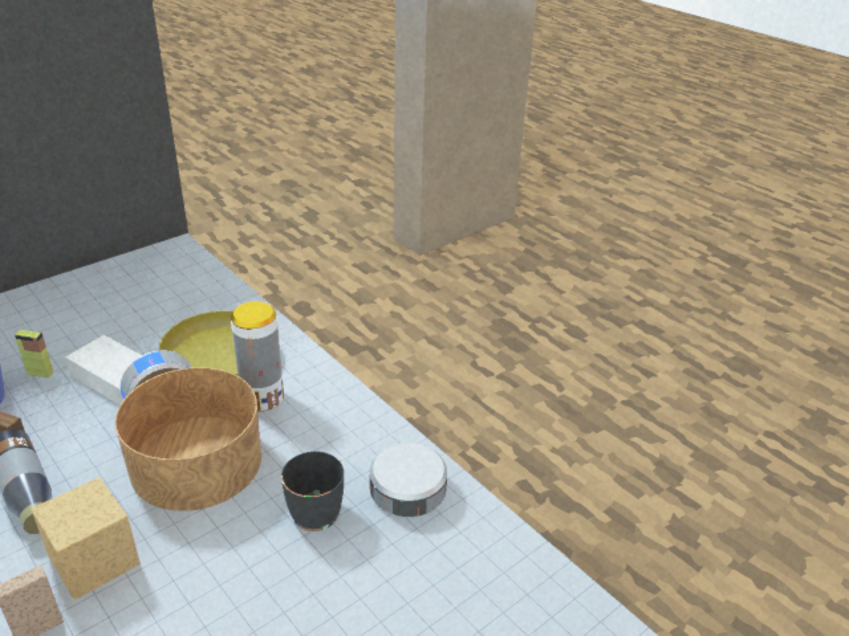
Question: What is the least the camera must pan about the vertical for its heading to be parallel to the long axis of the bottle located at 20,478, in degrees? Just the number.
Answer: 36

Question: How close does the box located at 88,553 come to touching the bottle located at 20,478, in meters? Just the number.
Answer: 0.03

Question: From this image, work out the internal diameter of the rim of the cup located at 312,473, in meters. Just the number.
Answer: 0.06

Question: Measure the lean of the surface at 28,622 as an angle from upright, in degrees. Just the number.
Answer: 0

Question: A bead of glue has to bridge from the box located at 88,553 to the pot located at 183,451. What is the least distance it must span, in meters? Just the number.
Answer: 0.04

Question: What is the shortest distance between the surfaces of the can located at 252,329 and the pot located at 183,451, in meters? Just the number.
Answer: 0.02

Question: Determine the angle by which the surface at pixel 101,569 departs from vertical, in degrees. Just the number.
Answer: 0

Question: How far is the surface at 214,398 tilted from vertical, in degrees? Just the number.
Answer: 1

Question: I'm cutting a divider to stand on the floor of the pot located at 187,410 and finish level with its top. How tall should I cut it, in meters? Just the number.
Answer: 0.08

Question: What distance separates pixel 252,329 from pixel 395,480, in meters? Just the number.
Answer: 0.24

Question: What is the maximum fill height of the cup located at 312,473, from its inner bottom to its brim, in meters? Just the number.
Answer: 0.06

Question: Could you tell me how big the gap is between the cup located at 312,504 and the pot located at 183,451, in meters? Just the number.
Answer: 0.05

